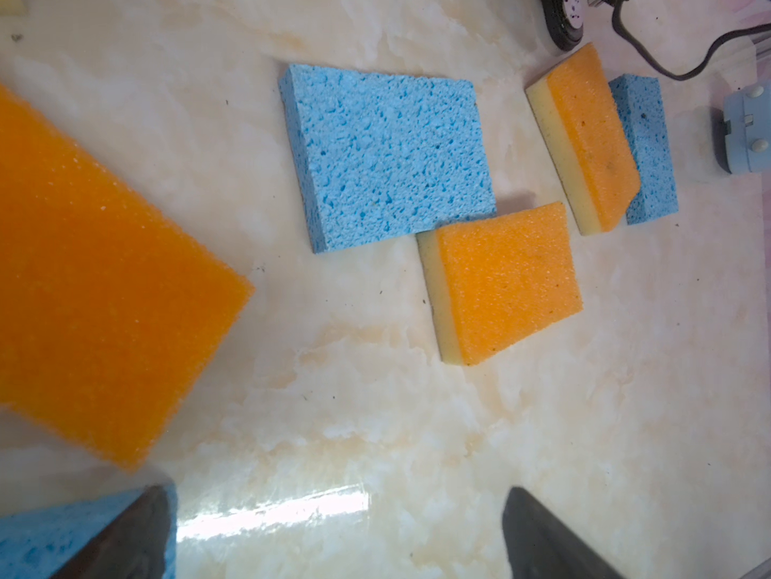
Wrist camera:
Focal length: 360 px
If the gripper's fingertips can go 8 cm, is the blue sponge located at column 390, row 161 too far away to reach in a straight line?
Yes.
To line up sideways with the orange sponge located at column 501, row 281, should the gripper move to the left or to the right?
Right.
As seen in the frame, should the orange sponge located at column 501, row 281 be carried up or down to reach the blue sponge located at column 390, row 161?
Up.
